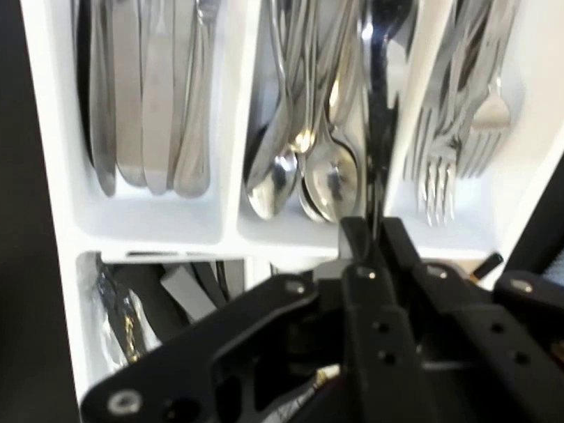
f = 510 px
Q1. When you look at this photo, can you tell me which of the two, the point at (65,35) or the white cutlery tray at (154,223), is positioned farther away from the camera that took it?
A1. white cutlery tray at (154,223)

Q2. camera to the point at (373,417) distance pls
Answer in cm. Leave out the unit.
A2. 7.3

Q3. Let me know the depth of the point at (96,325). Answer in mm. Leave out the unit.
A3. 350

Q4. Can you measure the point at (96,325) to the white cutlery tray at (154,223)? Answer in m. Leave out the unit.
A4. 0.093

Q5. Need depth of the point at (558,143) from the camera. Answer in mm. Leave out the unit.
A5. 297

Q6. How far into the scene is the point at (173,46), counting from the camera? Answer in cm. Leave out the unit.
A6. 26.6

